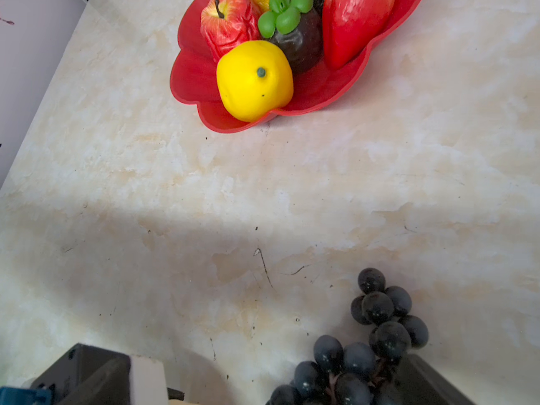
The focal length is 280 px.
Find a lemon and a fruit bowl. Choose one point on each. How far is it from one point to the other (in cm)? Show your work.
Lemon: at (255, 73), depth ~ 21.8 cm
Fruit bowl: at (321, 79), depth ~ 27.6 cm
Gap across the image ~ 6.8 cm
Depth gap = 27.6 - 21.8 = 5.8 cm
Total distance = sqrt(gap across the image**2 + depth gap**2) = sqrt(6.8**2 + 5.8**2) = 8.9 cm
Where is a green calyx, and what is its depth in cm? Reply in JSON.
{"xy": [283, 18], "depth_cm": 24.4}
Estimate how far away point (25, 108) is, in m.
0.598
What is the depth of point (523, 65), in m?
0.205
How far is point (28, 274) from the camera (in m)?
0.408
